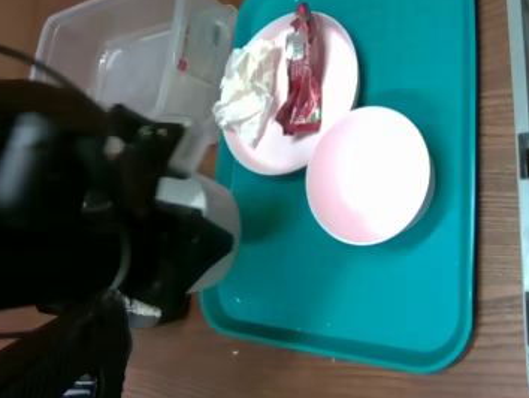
The fingertips would draw level with the plate near <280, 156> after a forward move of 40.2 cm.
Laterally, the plate near <280, 156> lies away from the gripper tips by 5.8 cm left.
